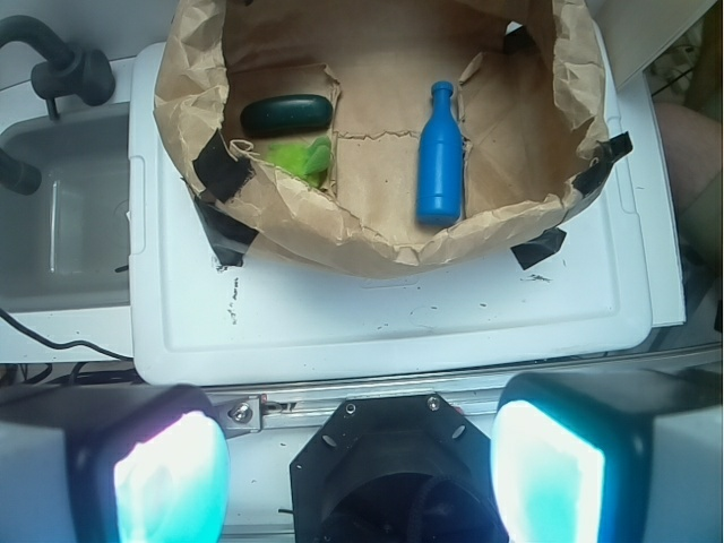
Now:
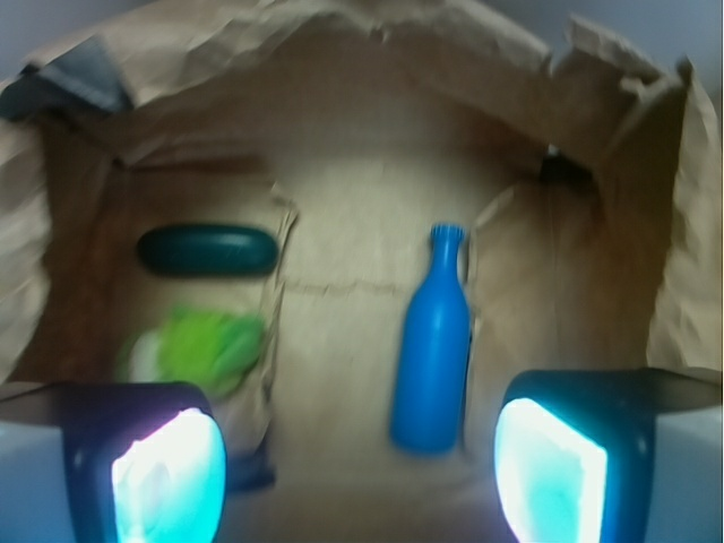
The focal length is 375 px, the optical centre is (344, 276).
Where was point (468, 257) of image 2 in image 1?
[458, 105]
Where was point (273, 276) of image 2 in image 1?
[329, 129]
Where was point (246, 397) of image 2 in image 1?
[324, 194]
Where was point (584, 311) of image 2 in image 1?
[541, 133]
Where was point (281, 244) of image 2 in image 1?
[333, 108]
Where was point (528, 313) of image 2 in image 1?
[504, 140]
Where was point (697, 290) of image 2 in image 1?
[572, 54]
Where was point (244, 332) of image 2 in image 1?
[320, 146]
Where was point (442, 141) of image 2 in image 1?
[433, 34]
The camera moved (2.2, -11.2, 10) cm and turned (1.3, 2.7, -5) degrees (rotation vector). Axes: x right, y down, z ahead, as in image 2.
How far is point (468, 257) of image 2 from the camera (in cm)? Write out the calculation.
Match in image 1: (458, 105)
Lens distortion: small
Without the rotation = (458, 105) rotated by (-1.3, -2.7, 5) degrees = (452, 127)
Parallax in y = 127 − 257 = -130 px
Pixels from centre = 127 − 276 = -149 px
Depth = (focal length × move down − pixels from centre × move ahead) ÷ parallax = (375 × (-11.2) − (-149) × 10) ÷ (-130) = (-4200 − (-1490)) ÷ (-130) = -2710 ÷ (-130) = 20.8 cm
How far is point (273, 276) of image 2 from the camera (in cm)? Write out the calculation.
Match in image 1: (329, 129)
Lens distortion: small
Without the rotation = (329, 129) rotated by (-1.3, -2.7, 5) degrees = (324, 137)
Parallax in y = 137 − 276 = -139 px
Pixels from centre = 137 − 276 = -139 px
Depth = (focal length × move down − pixels from centre × move ahead) ÷ parallax = (375 × (-11.2) − (-139) × 10) ÷ (-139) = (-4200 − (-1390)) ÷ (-139) = -2810 ÷ (-139) = 20.2 cm
